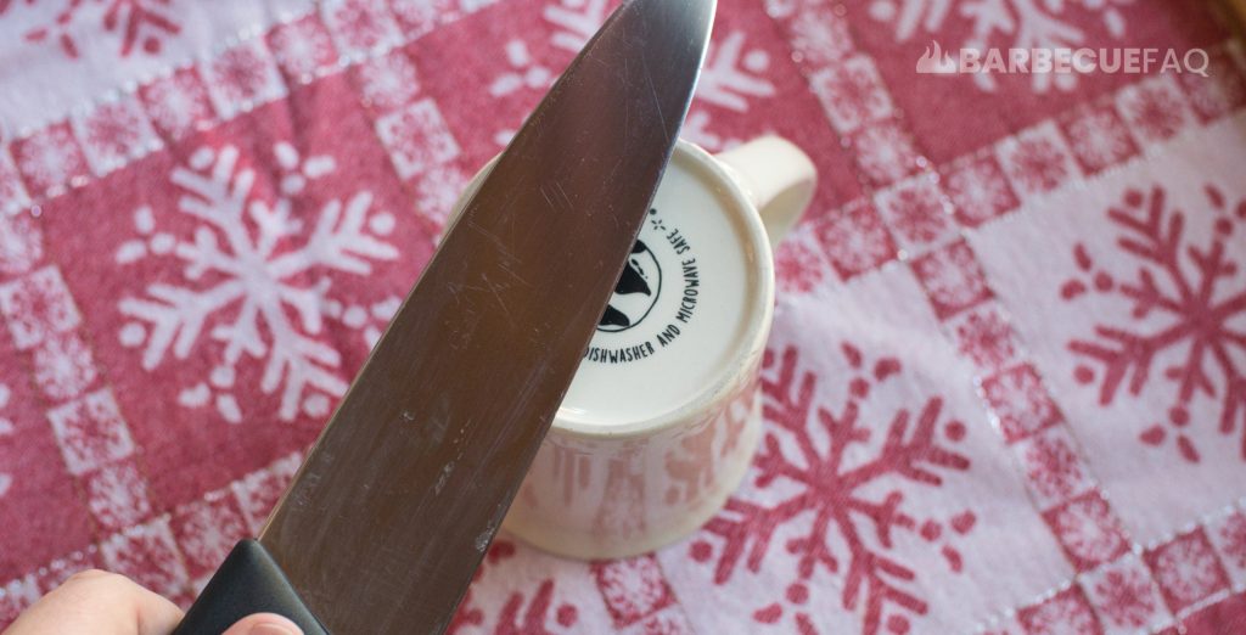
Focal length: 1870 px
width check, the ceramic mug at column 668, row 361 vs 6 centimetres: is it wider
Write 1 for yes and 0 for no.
1

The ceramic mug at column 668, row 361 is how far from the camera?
48.2 centimetres.

